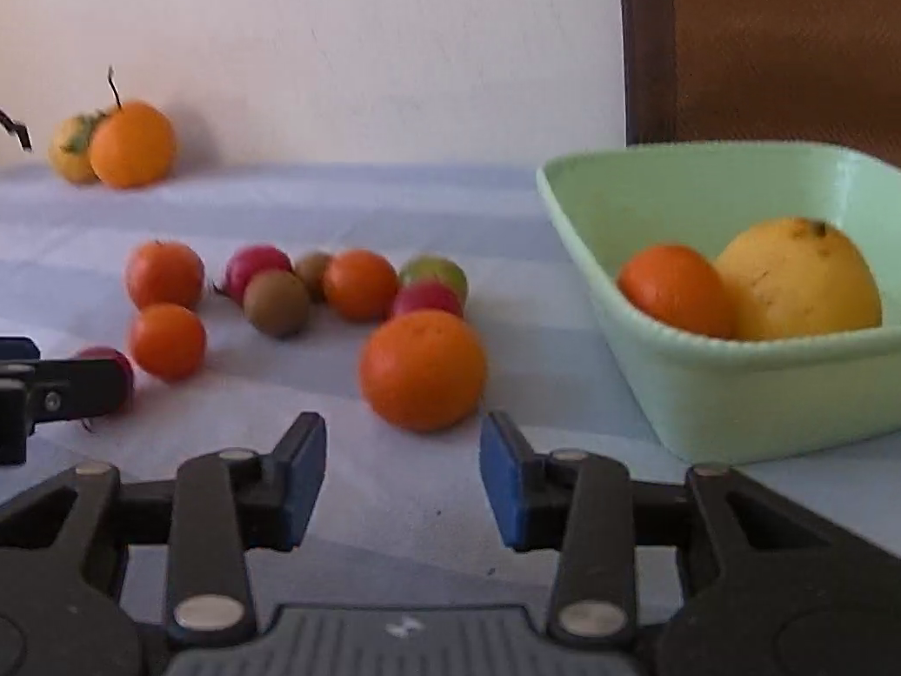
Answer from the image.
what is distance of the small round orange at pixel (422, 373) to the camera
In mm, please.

about 196 millimeters

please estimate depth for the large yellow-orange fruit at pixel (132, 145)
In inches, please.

about 20.6 inches

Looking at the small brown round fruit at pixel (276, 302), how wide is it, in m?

about 0.028 meters

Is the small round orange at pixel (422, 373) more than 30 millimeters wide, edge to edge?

yes

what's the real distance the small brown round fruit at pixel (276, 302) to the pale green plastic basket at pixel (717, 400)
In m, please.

about 0.176 meters

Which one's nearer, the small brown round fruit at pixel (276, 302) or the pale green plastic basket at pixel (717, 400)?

the pale green plastic basket

